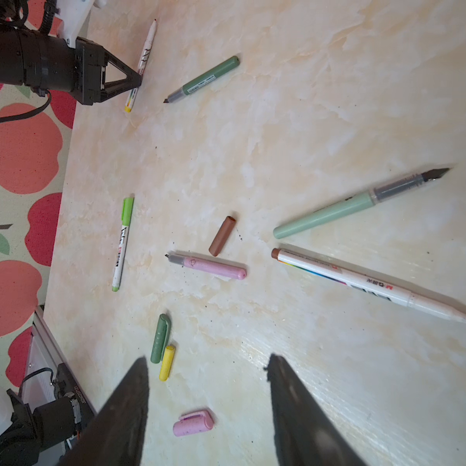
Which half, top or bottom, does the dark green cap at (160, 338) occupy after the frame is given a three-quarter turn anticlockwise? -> top
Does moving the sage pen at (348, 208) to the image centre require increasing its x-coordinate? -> no
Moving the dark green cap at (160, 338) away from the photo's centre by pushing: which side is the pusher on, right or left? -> right
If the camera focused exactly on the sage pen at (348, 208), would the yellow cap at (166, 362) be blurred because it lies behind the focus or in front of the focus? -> behind the focus
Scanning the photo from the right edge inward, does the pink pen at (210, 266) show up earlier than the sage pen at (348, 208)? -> no
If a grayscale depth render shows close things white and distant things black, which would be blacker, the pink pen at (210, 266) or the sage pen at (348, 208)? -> the pink pen
